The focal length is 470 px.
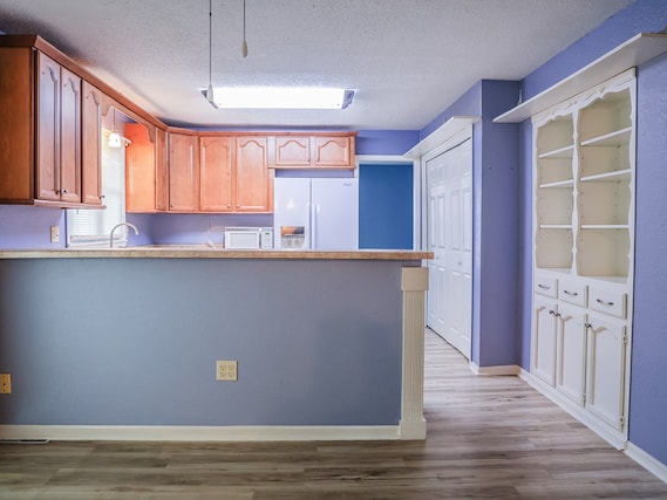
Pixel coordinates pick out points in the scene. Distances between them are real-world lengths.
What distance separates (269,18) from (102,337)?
2.05 m

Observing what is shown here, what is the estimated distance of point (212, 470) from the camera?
2285 mm

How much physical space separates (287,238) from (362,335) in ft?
8.92

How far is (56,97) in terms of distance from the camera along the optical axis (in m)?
2.81

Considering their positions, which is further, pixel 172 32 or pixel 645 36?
pixel 172 32

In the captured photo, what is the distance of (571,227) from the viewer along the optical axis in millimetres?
3151

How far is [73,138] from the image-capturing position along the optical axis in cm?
299

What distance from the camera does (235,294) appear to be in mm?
2573

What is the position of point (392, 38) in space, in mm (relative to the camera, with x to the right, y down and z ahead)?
(371, -1348, 2967)

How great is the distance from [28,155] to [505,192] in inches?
133

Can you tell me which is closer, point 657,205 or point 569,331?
point 657,205

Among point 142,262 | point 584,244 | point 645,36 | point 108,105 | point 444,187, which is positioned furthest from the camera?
point 444,187

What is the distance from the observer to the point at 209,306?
2570 millimetres

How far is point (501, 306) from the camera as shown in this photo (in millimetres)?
3884

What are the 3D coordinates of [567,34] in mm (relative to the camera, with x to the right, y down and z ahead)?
(1465, -1349, 2949)

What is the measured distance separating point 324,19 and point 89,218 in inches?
106

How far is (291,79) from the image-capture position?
377cm

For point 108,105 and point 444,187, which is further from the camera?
point 444,187

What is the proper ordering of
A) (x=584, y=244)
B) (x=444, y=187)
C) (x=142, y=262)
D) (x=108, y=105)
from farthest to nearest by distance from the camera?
(x=444, y=187)
(x=108, y=105)
(x=584, y=244)
(x=142, y=262)

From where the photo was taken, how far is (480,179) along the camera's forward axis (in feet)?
12.7

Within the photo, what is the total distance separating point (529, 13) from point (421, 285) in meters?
1.65

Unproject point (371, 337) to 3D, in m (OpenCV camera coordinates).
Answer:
(0.21, 0.49, 2.60)

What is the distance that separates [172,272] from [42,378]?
941mm
